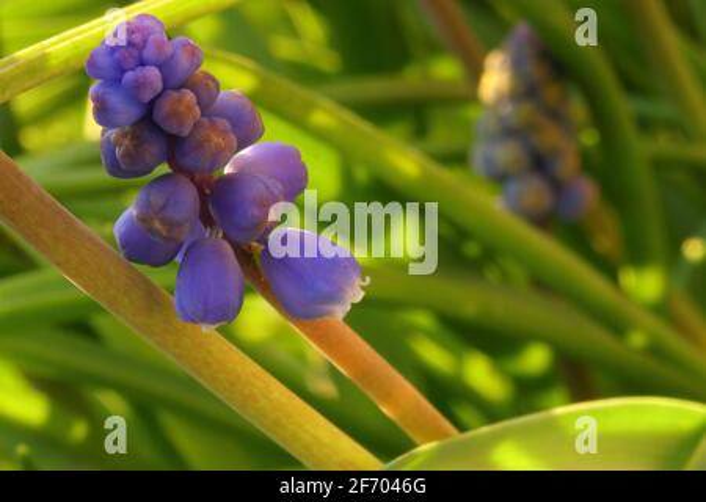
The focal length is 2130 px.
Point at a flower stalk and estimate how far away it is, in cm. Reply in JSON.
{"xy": [361, 366], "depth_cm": 12.1}
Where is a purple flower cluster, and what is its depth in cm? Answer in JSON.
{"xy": [193, 193], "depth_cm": 11.4}
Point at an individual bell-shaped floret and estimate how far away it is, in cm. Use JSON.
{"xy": [311, 275], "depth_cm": 11.5}
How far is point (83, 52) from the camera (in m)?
0.115
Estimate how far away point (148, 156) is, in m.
0.114
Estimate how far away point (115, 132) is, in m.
0.115
